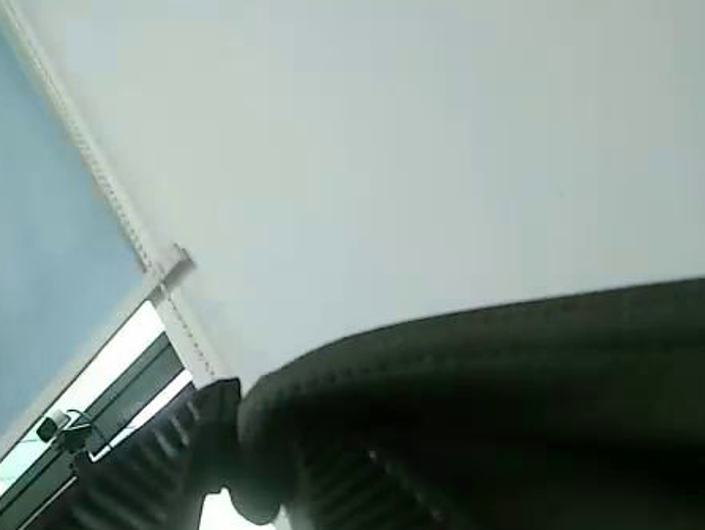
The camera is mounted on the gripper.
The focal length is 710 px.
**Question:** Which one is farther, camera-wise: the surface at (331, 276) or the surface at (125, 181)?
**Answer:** the surface at (125, 181)

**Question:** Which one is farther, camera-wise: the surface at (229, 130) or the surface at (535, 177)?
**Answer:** the surface at (229, 130)

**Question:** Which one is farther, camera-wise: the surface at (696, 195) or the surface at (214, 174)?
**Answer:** the surface at (214, 174)

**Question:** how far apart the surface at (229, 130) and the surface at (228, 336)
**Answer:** 23.0cm

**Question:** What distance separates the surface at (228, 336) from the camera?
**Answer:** 75.6cm

